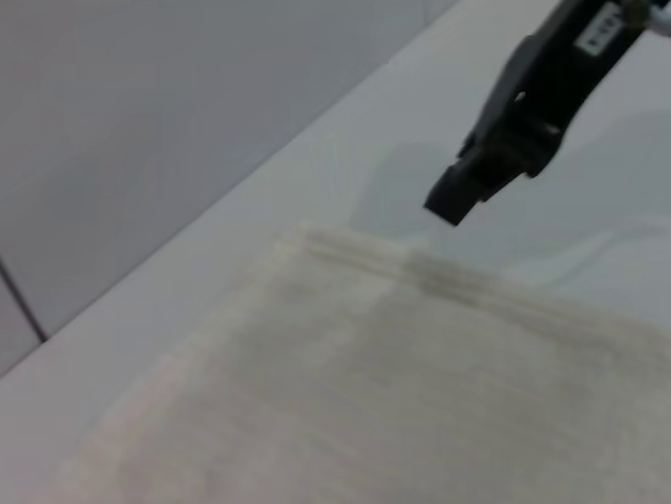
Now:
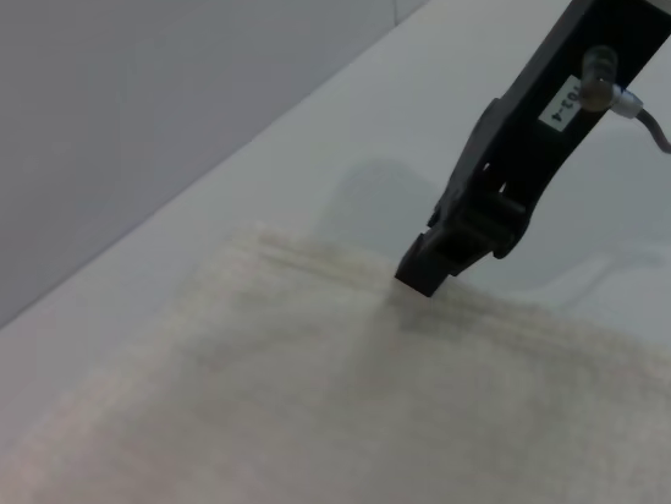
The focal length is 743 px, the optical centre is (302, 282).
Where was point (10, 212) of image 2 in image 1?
[82, 213]
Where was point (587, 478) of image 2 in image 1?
[600, 446]
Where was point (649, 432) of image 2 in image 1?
[656, 406]
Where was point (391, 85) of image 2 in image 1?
[421, 85]
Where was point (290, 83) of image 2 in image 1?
[326, 86]
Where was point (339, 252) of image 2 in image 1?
[375, 245]
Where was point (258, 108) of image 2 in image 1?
[297, 110]
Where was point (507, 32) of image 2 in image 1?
[532, 31]
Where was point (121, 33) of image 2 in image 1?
[176, 50]
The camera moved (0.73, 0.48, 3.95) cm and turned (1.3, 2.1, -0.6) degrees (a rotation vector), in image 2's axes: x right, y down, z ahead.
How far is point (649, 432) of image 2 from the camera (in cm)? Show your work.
Same point in image 1: (656, 406)
Lens distortion: small
Without the rotation = (656, 406) rotated by (-1.3, -2.1, 0.6) degrees = (623, 425)
Disparity in x = 623 - 649 = -26 px
Pixels from centre = 623 - 302 = 321 px
Depth = (focal length · move right - pixels from centre · move ahead) / disparity = (743 · 0.73 - 321 · 3.95) / (-26) = (542.39 - 1267.95) / (-26) = -725.56 / (-26) = 27.9 cm
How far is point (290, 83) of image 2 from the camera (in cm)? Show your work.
Same point in image 1: (326, 86)
Lens distortion: small
Without the rotation = (326, 86) rotated by (-1.3, -2.1, 0.6) degrees = (301, 104)
Disparity in y = 104 - 83 = 21 px
Pixels from centre = 104 - 282 = -178 px
Depth = (focal length · move down - pixels from centre · move ahead) / disparity = (743 · 0.48 - (-178) · 3.95) / 21 = (356.64 - (-703.1)) / 21 = 1059.74 / 21 = 50.5 cm
